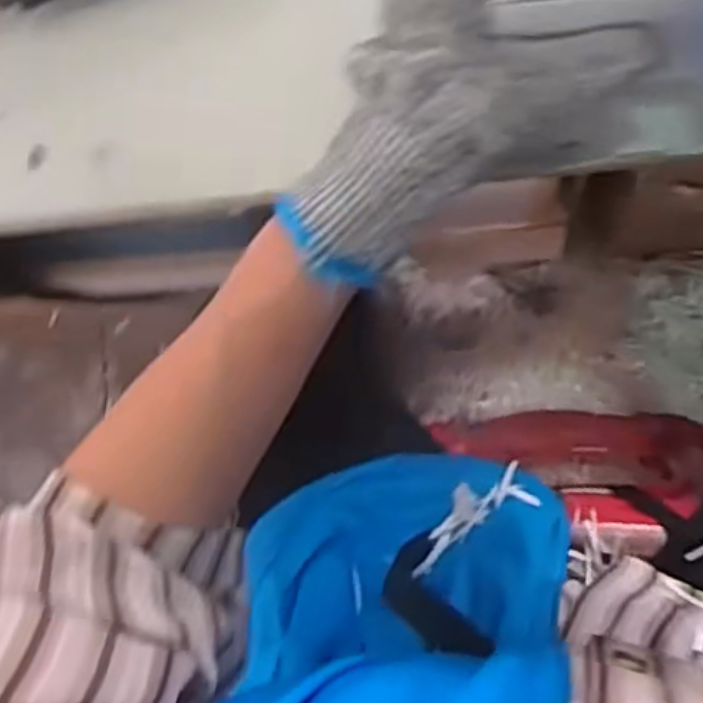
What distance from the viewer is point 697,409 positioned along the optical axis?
1.04 metres

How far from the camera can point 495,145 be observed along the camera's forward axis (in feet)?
1.00

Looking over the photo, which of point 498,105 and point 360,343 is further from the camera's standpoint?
point 360,343

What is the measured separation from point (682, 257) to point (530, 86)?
0.84 metres

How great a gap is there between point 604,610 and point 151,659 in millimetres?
262

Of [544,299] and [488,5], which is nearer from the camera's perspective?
[488,5]

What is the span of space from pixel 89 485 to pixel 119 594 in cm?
4.4

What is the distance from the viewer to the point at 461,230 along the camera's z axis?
82.3 centimetres

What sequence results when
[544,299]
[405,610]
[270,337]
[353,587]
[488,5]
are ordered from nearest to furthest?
1. [488,5]
2. [270,337]
3. [405,610]
4. [353,587]
5. [544,299]

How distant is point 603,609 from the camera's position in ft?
1.54

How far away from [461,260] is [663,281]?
248mm

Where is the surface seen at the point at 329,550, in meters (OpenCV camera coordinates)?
(-0.013, 0.122, 0.546)

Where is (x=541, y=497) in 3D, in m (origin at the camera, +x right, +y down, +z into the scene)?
(0.117, 0.089, 0.542)

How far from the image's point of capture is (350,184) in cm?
31.3

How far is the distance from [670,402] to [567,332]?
15.0 cm

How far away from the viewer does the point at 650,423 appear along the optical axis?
100.0 centimetres

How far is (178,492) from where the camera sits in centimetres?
35.2

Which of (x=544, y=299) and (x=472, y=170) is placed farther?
(x=544, y=299)

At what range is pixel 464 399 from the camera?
1100mm

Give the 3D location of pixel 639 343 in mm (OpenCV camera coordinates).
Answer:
(347, -10, 1053)

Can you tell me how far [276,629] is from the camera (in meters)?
0.54

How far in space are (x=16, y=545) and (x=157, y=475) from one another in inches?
2.20

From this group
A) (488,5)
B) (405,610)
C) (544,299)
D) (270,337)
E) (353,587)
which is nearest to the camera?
(488,5)
